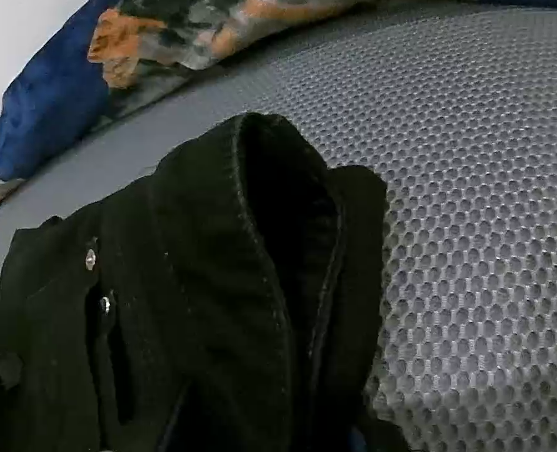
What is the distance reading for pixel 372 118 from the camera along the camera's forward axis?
0.18 metres

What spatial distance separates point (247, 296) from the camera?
4.46 inches

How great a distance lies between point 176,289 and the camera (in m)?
0.13

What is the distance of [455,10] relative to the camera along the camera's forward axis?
0.661 feet

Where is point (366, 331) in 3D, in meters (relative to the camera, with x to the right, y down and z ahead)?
(0.029, 0.034, 0.122)

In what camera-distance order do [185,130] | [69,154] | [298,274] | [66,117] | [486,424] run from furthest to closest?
[69,154]
[66,117]
[185,130]
[298,274]
[486,424]

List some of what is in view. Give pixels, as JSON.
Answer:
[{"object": "thick stitched waistband", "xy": [267, 253]}]

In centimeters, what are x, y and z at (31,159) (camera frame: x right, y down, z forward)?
(-28.8, -9.0, 38.6)

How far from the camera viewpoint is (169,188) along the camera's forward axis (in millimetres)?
135

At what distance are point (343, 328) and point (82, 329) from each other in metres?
0.12

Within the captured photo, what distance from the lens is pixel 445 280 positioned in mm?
125

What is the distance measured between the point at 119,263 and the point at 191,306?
1.80 inches

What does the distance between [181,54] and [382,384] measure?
267mm

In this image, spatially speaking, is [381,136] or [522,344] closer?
[522,344]

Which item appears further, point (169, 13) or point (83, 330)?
point (169, 13)

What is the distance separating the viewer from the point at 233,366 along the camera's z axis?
0.11 meters

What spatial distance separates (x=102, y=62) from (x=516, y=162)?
0.30 metres

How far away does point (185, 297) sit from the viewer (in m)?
0.13
